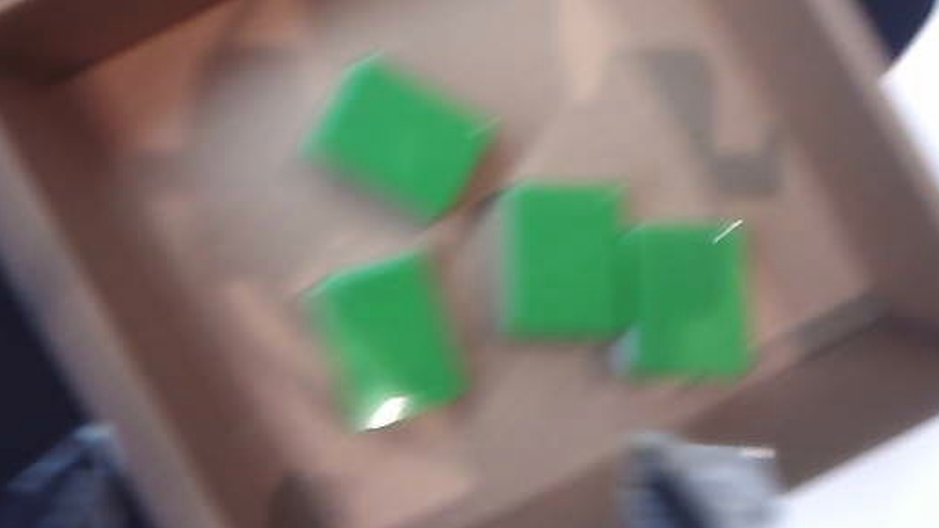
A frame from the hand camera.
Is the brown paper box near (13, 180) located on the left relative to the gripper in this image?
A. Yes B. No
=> A
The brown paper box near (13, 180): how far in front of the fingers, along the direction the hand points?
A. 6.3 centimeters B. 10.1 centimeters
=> B
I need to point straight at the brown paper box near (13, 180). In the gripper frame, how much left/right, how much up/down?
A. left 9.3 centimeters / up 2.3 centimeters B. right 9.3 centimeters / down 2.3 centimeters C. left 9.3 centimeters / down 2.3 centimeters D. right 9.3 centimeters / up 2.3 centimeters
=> C
